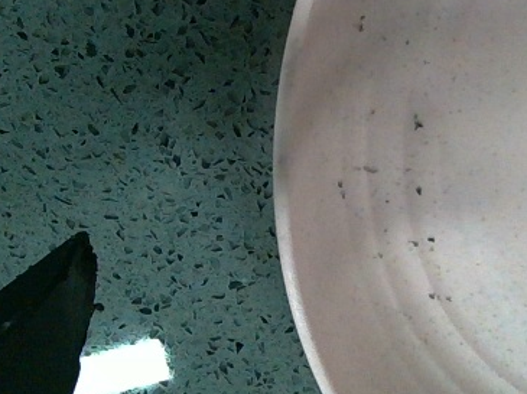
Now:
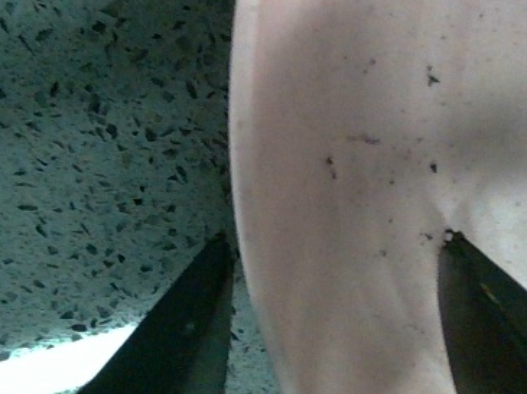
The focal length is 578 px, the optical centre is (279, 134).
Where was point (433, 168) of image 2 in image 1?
[419, 191]
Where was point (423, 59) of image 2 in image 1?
[410, 110]
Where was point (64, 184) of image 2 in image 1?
[139, 199]
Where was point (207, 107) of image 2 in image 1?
[248, 143]
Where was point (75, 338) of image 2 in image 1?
[141, 319]
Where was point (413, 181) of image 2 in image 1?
[403, 201]
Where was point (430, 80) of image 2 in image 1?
[416, 125]
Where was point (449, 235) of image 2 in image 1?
on the gripper
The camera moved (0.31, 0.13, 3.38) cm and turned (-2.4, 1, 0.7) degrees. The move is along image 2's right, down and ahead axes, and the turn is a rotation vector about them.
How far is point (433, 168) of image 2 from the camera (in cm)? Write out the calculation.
In image 1: (419, 191)
Lens distortion: small
Without the rotation = (419, 191) rotated by (2.4, -1, -0.7) degrees = (408, 165)
Shift in x = 408 − 433 = -25 px
Pixels from centre = 408 − 279 = 129 px
Depth = (focal length × move right − pixels from centre × move ahead) / shift = (578 × 0.31 − 129 × 3.38) / (-25) = (179.18 − 436.02) / (-25) = -256.84 / (-25) = 10.3 cm
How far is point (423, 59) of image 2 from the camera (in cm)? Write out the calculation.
In image 1: (410, 110)
Lens distortion: small
Without the rotation = (410, 110) rotated by (2.4, -1, -0.7) degrees = (399, 84)
Shift in y = 84 − 59 = 25 px
Pixels from centre = 84 − 134 = -50 px
Depth = (focal length × move down − pixels from centre × move ahead) / shift = (578 × 0.13 − (-50) × 3.38) / 25 = (75.14 − (-169)) / 25 = 244.14 / 25 = 9.8 cm
